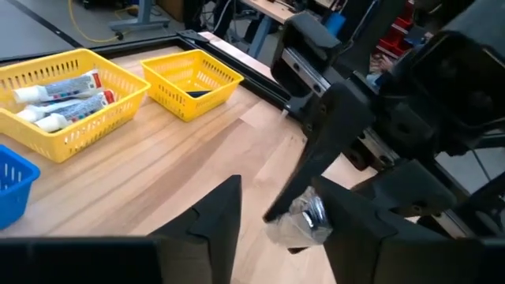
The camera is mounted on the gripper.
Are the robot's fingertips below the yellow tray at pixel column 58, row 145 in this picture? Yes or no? Yes
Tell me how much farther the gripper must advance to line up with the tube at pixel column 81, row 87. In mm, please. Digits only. 245
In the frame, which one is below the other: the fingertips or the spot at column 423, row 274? The spot at column 423, row 274
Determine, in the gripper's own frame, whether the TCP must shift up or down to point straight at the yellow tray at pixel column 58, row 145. down
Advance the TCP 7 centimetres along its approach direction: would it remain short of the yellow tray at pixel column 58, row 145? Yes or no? Yes
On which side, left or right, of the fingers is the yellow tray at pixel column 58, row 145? left
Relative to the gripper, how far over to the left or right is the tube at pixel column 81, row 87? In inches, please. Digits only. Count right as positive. -9.5
